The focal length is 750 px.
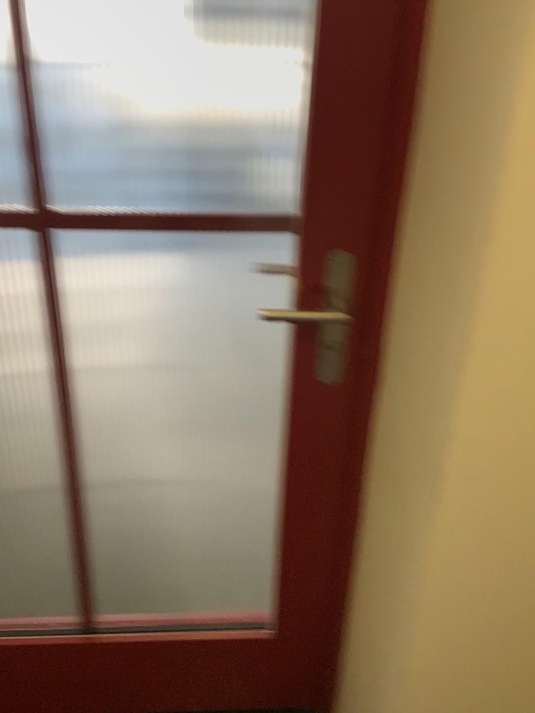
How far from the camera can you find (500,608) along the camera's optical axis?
3.41ft

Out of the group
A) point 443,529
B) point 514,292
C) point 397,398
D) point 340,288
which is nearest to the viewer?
point 514,292

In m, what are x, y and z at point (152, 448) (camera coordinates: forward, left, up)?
(2.43, 0.37, -0.30)

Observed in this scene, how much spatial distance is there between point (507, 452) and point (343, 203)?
1.35 ft

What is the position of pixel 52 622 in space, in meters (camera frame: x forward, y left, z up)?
(1.54, 0.44, -0.55)

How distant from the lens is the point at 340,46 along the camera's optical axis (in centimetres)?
97

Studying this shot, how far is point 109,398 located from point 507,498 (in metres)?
1.96

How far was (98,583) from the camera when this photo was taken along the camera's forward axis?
77.4 inches

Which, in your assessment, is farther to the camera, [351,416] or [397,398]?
[351,416]

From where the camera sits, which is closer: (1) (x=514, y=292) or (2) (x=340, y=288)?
(1) (x=514, y=292)

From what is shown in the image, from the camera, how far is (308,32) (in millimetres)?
980

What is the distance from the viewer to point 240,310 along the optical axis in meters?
3.26

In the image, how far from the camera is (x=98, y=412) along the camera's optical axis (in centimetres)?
261

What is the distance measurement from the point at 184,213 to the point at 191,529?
3.95 ft

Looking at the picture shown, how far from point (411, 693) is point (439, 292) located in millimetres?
628

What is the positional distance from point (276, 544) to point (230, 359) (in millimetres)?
1564

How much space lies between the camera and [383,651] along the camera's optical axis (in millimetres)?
1132

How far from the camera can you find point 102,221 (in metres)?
1.12

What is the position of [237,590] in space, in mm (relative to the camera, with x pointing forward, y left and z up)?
(1991, 80, -619)

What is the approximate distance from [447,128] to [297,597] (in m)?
0.98

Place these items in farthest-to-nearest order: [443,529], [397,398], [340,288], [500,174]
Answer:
[340,288], [397,398], [443,529], [500,174]

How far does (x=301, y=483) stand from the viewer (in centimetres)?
134
